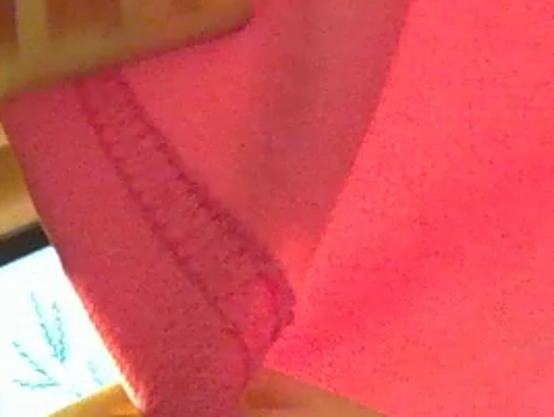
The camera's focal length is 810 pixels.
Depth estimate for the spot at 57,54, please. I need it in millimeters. From the lens, the spot at 57,54 is about 94 millimeters away.
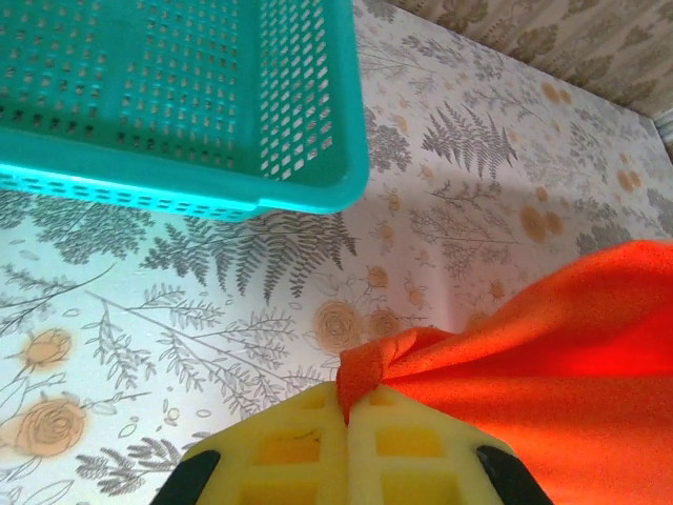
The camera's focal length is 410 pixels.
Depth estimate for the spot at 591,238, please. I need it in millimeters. From the lens, the spot at 591,238 is about 519 millimeters away.
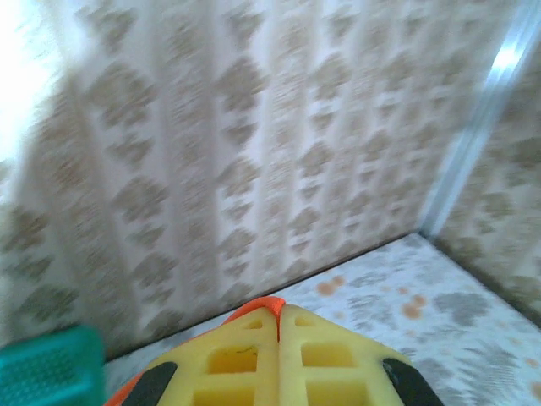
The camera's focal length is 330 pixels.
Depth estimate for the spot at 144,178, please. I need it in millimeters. From the lens, the spot at 144,178 is about 414 millimeters away.
